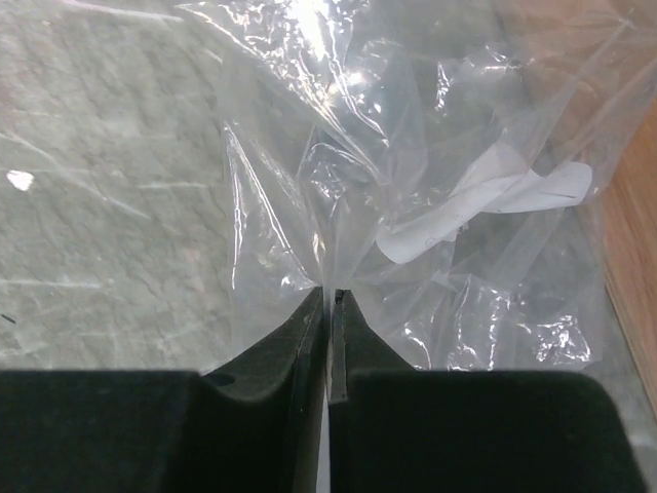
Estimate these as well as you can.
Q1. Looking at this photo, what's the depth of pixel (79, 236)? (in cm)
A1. 21.2 centimetres.

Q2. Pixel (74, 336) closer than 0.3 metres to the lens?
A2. Yes.

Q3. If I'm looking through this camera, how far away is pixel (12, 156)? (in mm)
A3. 202 millimetres.

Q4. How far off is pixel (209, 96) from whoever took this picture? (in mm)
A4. 212 millimetres.

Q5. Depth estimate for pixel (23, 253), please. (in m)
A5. 0.209 metres.

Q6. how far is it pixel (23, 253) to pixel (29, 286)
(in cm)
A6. 1.6 centimetres.

